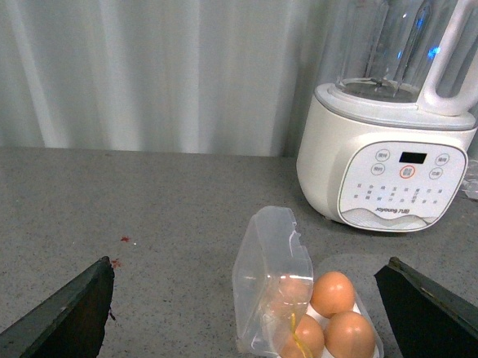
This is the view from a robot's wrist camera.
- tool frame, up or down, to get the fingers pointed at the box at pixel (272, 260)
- Down
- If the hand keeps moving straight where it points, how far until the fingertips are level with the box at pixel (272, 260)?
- 8.5 centimeters
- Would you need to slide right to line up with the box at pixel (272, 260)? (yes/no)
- Yes
